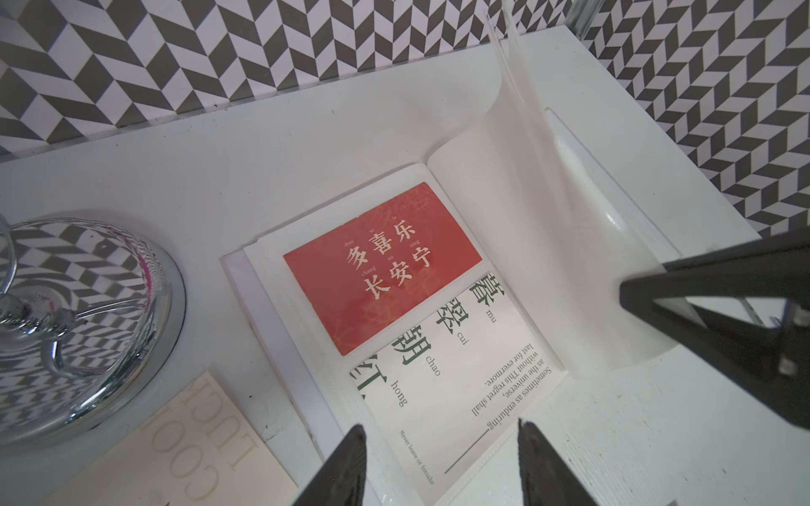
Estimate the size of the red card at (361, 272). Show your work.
Actual size ≈ 15.8 cm
Opposite edges: (313, 306), (449, 213)
Size in the image = √((449 - 313)² + (306 - 213)²) = 165 px
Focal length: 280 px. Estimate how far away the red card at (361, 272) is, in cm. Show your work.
Distance from the camera = focal length · actual size / size in the image = 280 · 15.8 / 165 = 26.8 cm
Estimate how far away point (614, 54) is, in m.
0.51
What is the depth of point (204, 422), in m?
0.20
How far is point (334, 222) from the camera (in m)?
0.27
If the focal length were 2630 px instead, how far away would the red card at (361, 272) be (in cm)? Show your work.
Distance from the camera = focal length · actual size / size in the image = 2630 · 15.8 / 165 = 251.8 cm
